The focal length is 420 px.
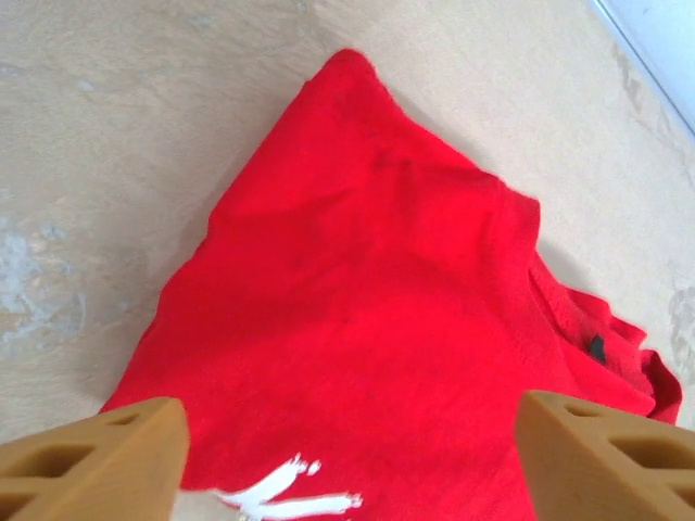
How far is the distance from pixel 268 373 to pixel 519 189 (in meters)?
0.198

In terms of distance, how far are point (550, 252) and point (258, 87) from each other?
203 millimetres

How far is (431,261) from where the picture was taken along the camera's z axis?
0.169 meters

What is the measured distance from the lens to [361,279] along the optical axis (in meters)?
0.151

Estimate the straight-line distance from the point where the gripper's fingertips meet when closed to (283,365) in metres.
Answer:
0.043

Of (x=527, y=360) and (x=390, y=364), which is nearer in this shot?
(x=390, y=364)

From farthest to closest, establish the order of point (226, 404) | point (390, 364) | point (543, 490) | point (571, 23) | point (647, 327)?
1. point (647, 327)
2. point (571, 23)
3. point (390, 364)
4. point (226, 404)
5. point (543, 490)

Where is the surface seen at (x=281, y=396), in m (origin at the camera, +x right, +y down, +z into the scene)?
(-0.019, 0.044, 0.133)

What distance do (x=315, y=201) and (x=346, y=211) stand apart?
0.013 m

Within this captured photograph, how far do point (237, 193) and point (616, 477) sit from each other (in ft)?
0.400

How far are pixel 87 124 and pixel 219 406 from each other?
4.29 inches

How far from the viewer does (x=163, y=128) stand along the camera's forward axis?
6.34 inches

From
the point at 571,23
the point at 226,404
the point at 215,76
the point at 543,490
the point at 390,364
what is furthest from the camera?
the point at 571,23

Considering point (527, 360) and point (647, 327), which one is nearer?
point (527, 360)

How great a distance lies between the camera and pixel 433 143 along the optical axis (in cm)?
17.8

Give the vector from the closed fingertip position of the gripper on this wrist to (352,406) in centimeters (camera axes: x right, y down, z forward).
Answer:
(0.2, 1.6, 4.9)

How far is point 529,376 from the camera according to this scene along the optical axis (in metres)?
0.175

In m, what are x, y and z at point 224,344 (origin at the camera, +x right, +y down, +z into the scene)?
(-0.035, 0.026, 0.126)

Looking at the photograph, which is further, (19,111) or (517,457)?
(517,457)

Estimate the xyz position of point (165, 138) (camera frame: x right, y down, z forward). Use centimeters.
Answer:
(-6.8, -4.6, 16.1)

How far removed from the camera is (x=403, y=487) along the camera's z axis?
15.6 cm

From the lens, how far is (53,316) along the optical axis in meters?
0.142

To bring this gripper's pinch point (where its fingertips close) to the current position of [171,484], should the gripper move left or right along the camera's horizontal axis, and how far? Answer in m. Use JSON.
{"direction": "left", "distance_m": 0.037}

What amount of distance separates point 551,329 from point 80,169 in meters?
0.198

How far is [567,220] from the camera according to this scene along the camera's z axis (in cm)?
28.0

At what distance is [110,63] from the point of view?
0.153m

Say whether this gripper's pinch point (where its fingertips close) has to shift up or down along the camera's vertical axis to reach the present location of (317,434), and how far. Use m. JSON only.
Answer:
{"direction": "down", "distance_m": 0.024}
